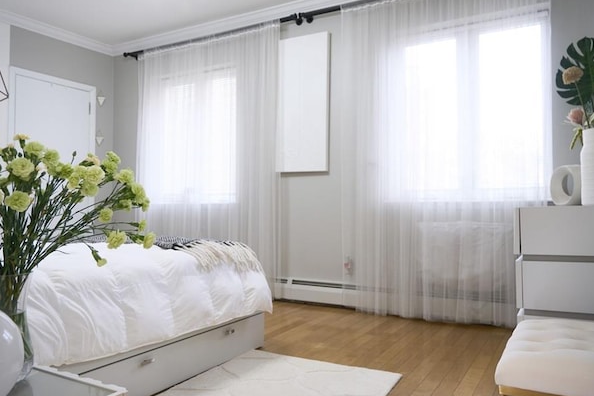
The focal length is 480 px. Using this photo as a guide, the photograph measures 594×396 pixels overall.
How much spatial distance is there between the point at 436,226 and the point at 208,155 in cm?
230

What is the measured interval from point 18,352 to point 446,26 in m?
3.47

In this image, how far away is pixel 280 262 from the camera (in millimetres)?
4224

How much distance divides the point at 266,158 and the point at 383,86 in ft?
4.03

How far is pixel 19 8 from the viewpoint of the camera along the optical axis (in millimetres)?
4407

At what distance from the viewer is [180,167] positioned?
4.84 m

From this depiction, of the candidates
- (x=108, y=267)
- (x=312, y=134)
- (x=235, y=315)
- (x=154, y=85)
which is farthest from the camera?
(x=154, y=85)

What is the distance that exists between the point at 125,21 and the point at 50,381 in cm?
441

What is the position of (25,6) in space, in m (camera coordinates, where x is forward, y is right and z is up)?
(4.36, -2.46, 1.74)

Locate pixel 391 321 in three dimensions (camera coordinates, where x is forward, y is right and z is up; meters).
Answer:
(3.48, 0.69, -0.90)

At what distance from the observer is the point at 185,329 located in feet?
7.07

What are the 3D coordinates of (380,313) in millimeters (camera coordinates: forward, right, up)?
(3664, 639, -883)

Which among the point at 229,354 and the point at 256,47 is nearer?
the point at 229,354

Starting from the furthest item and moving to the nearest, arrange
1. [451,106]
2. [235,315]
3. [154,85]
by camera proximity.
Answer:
[154,85]
[451,106]
[235,315]

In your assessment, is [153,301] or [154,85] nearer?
[153,301]

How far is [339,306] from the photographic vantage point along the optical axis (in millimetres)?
3976

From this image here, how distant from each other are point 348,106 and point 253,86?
97cm

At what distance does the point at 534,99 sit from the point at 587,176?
1.24m

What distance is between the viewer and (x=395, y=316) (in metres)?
3.63

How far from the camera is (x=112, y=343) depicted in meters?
1.83

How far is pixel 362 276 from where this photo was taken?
148 inches

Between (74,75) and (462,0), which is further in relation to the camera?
(74,75)

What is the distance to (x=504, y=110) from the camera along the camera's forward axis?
3301 millimetres
